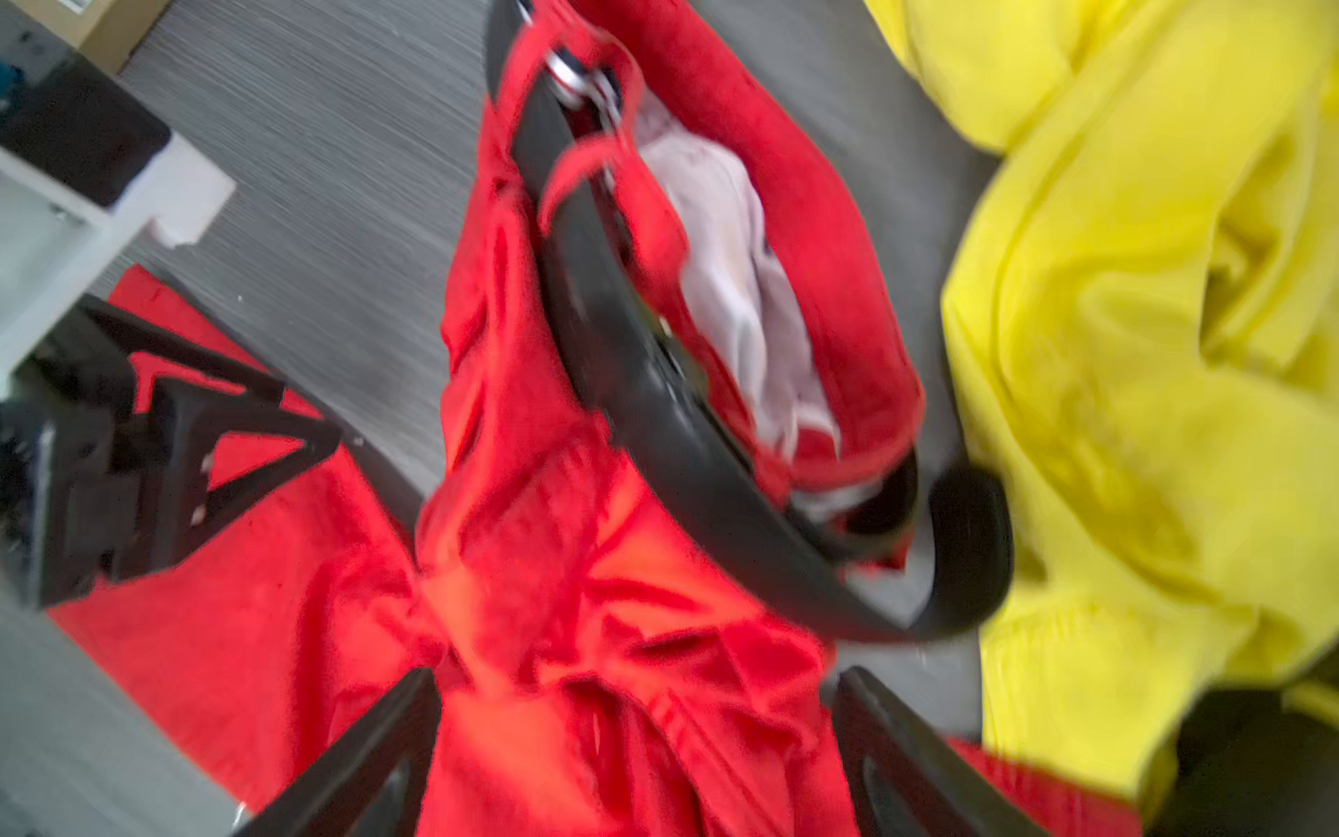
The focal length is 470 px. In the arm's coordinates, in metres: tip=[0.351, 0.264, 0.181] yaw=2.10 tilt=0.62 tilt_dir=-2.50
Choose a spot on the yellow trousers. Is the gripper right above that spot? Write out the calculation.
Yellow trousers: pixel (1123, 363)
Spot straight below the gripper: (669, 593)
Error right in the image ≈ 0.194 m
Error up in the image ≈ 0.089 m
Image right, in the arm's axes = (cos(yaw), sin(yaw)) = (cos(2.10), sin(2.10)) = (-0.505, 0.863)
Image up, in the arm's axes = (-sin(yaw), cos(yaw)) = (-0.863, -0.505)
Move = error right × image right + error up × image up = 0.194 × (-0.505, 0.863) + 0.089 × (-0.863, -0.505) = (-0.175, 0.122) m
Goal = tip + move = (0.351, 0.264) + (-0.175, 0.122) = (0.176, 0.386) m
Distance to move = √((-0.175)² + 0.122²) = 0.213 m
Lined up (within 0.02 m)? 0.213 ≥ 0.02, so no
